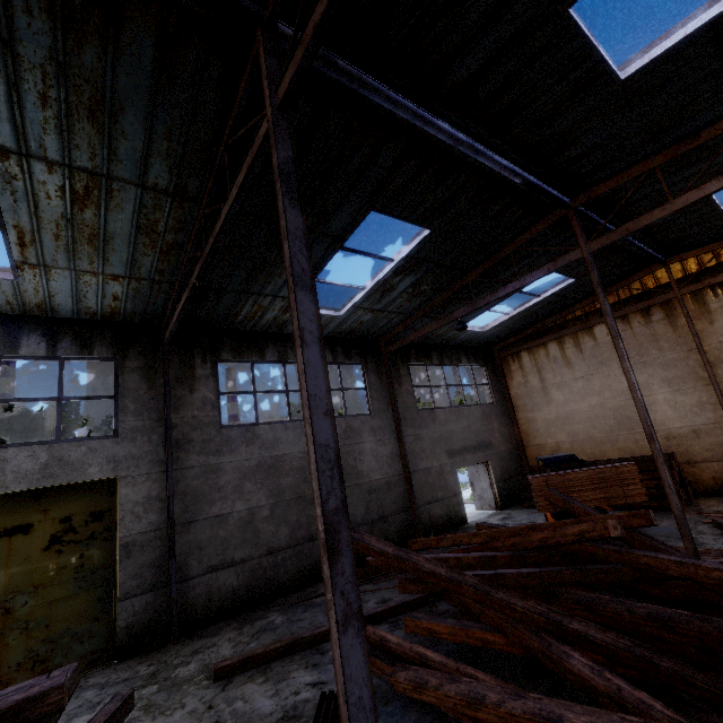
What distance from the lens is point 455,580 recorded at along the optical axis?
5.32 meters

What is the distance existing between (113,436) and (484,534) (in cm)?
906

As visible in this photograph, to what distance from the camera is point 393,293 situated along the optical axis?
38.1 feet

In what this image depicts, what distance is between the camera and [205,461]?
9898mm

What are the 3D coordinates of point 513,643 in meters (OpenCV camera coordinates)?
(2.19, 4.07, 5.22)

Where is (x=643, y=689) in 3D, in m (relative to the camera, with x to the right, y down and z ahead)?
(3.29, 3.83, 4.21)

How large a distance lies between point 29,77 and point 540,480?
41.7ft

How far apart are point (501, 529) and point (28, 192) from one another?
10.6 m

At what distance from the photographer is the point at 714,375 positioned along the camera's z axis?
12859mm

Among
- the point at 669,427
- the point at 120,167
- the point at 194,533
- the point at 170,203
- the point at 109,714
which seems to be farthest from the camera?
the point at 669,427

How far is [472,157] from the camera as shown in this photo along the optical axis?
282 inches

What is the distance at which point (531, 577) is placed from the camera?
5.66 metres

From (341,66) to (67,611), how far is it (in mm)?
11483

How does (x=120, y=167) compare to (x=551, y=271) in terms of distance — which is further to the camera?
(x=551, y=271)

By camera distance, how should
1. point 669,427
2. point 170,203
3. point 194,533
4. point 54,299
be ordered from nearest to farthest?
1. point 170,203
2. point 54,299
3. point 194,533
4. point 669,427

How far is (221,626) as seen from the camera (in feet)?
28.8

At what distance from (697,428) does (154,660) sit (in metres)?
18.0

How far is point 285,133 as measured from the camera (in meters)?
3.97

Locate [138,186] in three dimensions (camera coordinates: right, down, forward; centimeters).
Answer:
(-379, -297, 615)

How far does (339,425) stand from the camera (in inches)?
501

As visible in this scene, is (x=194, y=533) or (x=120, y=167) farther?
(x=194, y=533)

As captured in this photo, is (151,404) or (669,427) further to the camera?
(669,427)

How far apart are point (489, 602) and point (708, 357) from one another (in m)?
13.8
